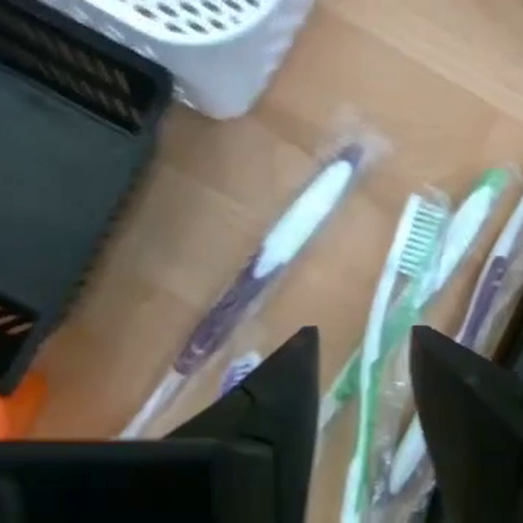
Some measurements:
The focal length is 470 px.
Q: Can you confirm the black basket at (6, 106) lies to the right of the end effector? (yes/no)
A: no
Q: How far above or below the gripper's pointing line does the black basket sit in the in-hand camera? In millimetres, please.
A: up by 49
Q: How far does the black basket lie from the point of view of this shot? In millimetres, please.
A: 185
